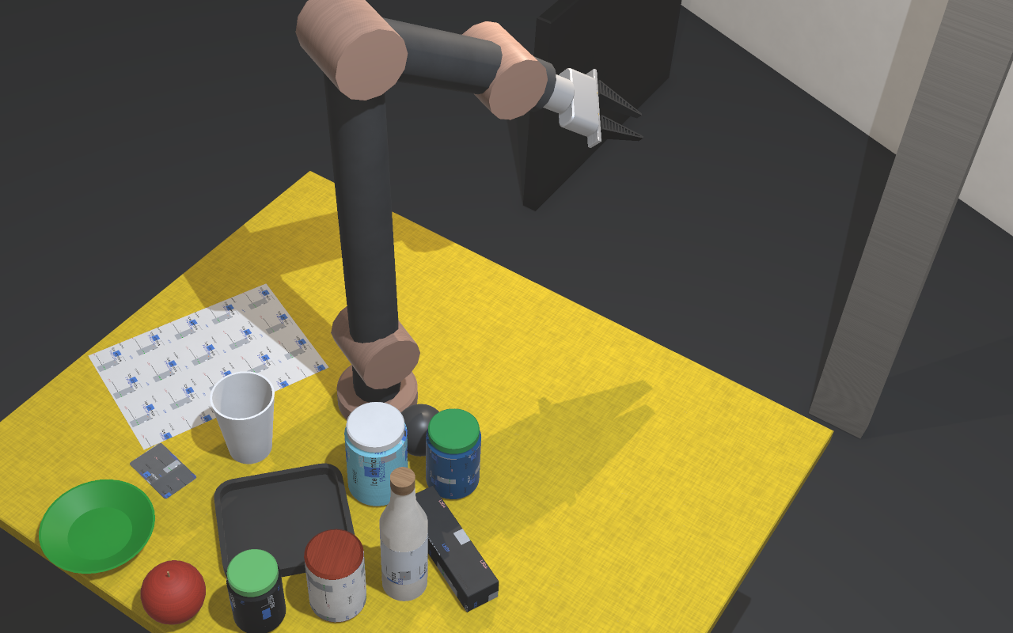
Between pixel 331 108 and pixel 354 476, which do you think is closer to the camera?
pixel 331 108

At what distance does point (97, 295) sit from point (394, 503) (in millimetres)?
1951

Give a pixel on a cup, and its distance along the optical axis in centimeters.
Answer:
[242, 403], 183.1 centimeters

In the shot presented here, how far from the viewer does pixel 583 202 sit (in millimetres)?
3598

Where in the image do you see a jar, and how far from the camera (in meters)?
[256, 591], 1.572 meters

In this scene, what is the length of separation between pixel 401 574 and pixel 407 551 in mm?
52

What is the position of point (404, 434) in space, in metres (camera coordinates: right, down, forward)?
(-0.136, 0.158, 1.729)

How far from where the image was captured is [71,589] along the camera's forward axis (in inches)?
105.87

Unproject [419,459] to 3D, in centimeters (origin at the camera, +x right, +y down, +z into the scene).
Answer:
(-12.5, 20.4, 184.9)

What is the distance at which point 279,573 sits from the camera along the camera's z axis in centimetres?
161.1

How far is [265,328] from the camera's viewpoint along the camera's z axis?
2.009 m

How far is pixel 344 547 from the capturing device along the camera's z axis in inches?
63.51

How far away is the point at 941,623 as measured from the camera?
2.727 metres

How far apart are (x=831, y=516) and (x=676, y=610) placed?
1.310 meters

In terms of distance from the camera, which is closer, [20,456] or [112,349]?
[20,456]

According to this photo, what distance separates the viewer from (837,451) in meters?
3.033

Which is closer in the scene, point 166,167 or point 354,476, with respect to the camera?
point 354,476

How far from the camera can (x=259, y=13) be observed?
4.159m

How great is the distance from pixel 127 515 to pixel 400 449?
1.272ft
